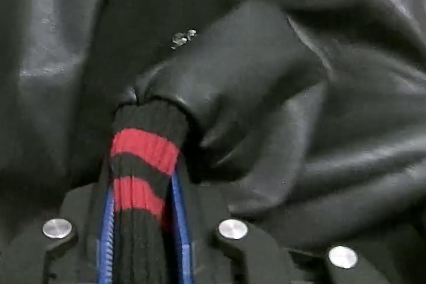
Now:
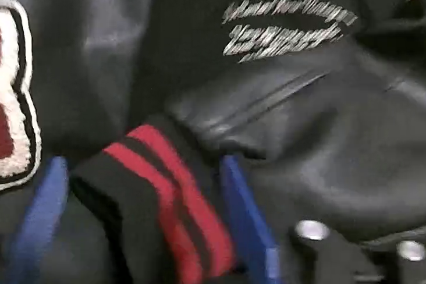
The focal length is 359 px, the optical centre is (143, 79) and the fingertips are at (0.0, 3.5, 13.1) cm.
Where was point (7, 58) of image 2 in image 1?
out of view
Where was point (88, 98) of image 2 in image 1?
[24, 133]
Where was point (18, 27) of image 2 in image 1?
out of view
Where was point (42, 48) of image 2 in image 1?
out of view
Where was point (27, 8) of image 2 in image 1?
out of view
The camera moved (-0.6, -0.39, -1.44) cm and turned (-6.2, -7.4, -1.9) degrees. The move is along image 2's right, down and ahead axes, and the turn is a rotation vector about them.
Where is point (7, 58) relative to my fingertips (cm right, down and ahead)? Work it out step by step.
Match in image 1: out of view, so can't triangulate
Depth ≈ 15.3 cm
Right of the camera ≈ -6.1 cm
Down from the camera ≈ -0.9 cm
From the fingertips = (right, down, depth) - fingertips = (-6.1, -0.9, 15.3) - (0.0, 3.5, 13.1) = (-6.1, -4.4, 2.2) cm
Between the fingers? no
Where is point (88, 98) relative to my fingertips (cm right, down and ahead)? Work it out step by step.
Match in image 1: (24, 133)
Lens distortion: too large to triangulate
Depth ≈ 18.5 cm
Right of the camera = (x - centre x) * depth / focal length = (88 - 143) * 18.5 / 359 = -2.8 cm
Down from the camera = (y - centre y) * depth / focal length = (98 - 79) * 18.5 / 359 = 1.0 cm
From the fingertips = (right, down, depth) - fingertips = (-2.8, 1.0, 18.5) - (0.0, 3.5, 13.1) = (-2.8, -2.5, 5.4) cm
Between the fingers? no
